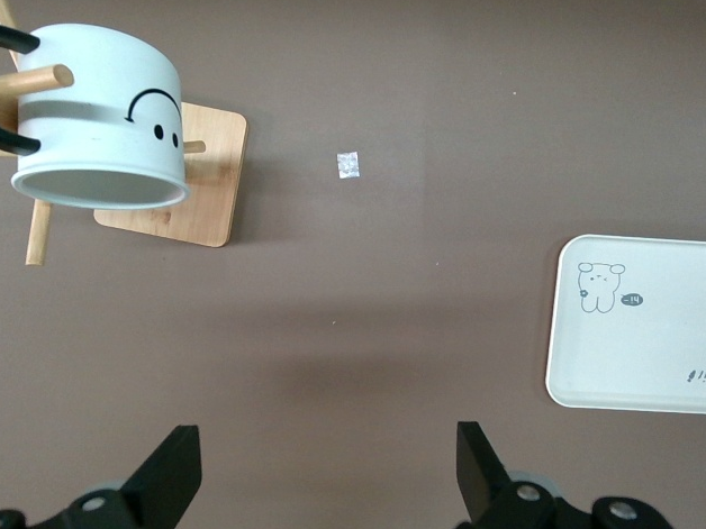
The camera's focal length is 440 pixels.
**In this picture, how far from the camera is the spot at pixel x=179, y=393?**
0.55m

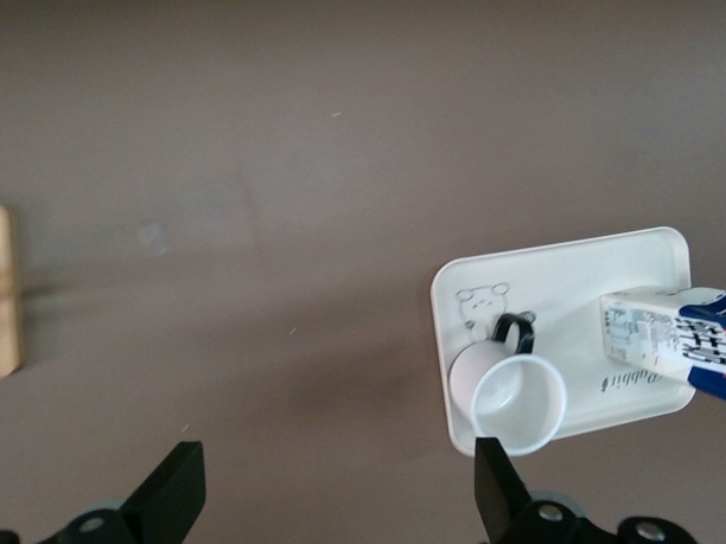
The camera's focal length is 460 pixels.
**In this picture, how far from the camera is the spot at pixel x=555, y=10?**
0.48m

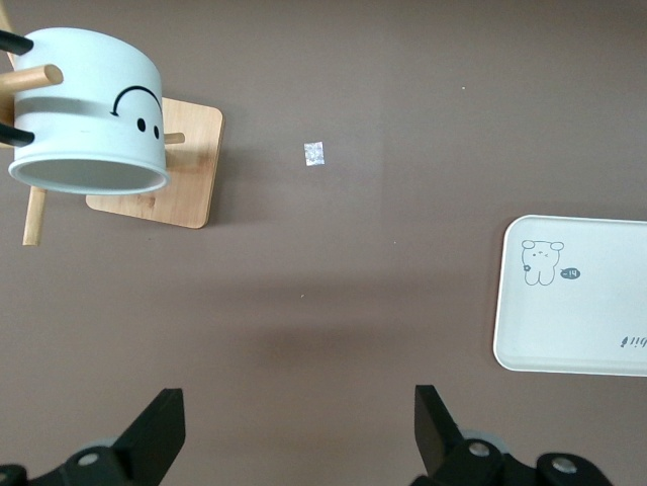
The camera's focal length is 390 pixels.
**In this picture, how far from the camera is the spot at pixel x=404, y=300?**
0.54m

